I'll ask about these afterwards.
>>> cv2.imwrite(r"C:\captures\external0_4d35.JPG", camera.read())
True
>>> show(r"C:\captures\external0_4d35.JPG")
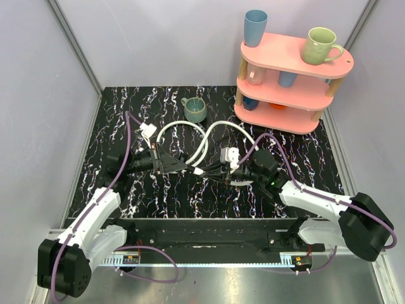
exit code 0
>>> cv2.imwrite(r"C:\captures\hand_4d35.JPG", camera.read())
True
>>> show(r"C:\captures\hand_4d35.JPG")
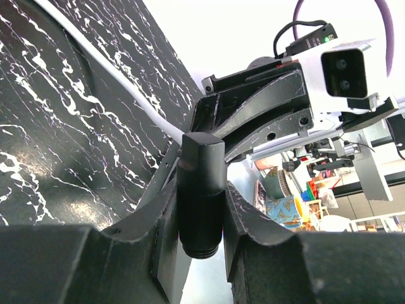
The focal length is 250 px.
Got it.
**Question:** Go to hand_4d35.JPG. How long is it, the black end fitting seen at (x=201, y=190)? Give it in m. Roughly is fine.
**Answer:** 0.07

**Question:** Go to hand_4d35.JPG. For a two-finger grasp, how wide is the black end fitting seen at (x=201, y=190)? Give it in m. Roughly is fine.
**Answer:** 0.02

